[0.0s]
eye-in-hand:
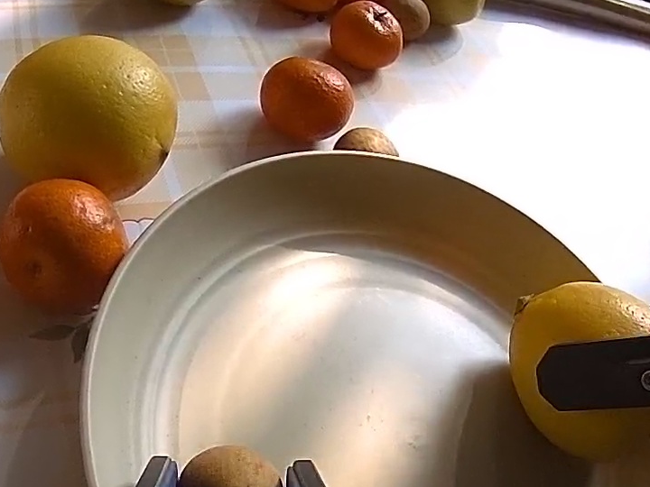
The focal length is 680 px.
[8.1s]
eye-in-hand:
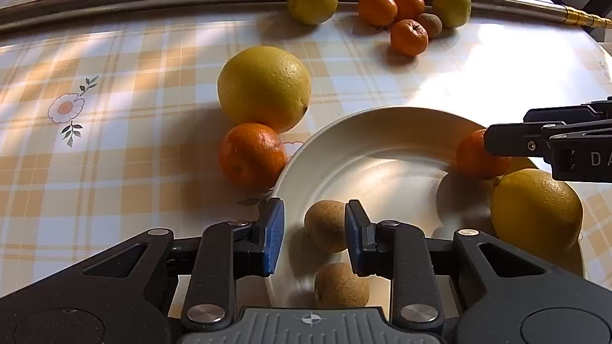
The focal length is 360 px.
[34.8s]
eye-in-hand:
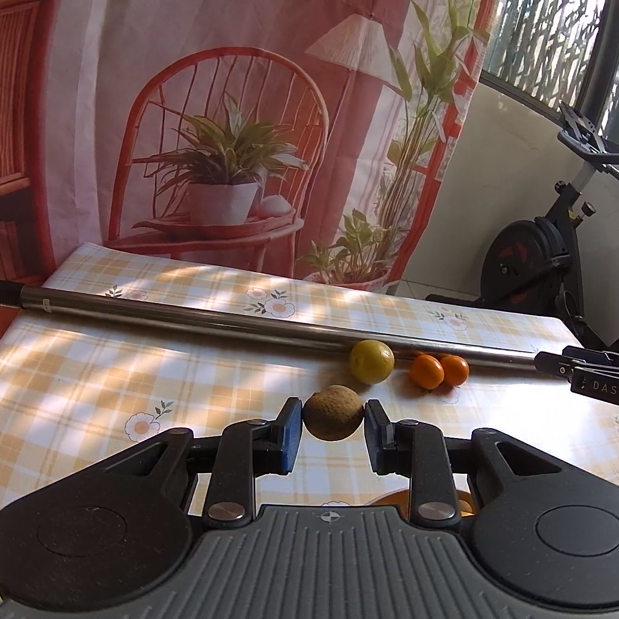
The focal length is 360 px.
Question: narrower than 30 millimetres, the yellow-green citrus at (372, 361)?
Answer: nope

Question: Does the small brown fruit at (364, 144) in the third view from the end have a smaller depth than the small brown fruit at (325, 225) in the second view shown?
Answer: nope

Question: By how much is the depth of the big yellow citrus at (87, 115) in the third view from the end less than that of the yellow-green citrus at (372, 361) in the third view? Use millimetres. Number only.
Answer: 167

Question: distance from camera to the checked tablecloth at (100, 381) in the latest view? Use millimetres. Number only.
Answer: 283

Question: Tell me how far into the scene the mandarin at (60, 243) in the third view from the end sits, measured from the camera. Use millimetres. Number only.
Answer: 180

